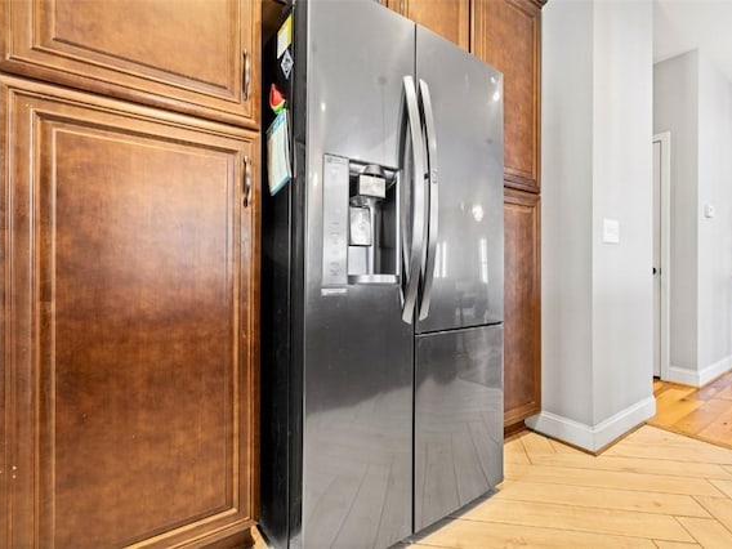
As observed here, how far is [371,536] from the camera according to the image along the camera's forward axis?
3.89 feet

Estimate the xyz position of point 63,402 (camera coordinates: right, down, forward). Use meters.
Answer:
(-0.69, 0.29, 0.95)

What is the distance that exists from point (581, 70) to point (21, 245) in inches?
90.5

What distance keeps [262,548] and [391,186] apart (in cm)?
120

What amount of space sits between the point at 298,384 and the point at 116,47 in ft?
3.15

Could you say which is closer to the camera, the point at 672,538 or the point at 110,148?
the point at 110,148

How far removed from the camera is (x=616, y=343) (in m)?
2.05

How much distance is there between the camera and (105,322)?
100 cm

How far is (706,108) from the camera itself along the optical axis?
3058mm

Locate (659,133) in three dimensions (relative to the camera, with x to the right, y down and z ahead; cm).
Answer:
(236, -113, 315)

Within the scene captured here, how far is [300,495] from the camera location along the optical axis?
1.09 metres

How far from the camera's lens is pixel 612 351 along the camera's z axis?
2029 millimetres

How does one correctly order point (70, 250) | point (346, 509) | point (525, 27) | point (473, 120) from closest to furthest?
point (70, 250)
point (346, 509)
point (473, 120)
point (525, 27)

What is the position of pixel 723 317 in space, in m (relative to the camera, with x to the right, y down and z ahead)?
(3.06, 0.37, 3.33)

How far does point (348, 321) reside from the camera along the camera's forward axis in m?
1.15

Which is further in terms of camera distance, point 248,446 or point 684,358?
point 684,358

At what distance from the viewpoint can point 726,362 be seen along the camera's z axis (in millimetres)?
3330

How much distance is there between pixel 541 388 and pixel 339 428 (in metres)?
1.44

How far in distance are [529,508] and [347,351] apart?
98 cm

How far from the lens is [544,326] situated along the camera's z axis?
2.11m

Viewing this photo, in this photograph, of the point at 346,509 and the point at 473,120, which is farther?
the point at 473,120

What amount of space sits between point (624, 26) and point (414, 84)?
1.62m

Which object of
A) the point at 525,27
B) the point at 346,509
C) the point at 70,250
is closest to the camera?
the point at 70,250
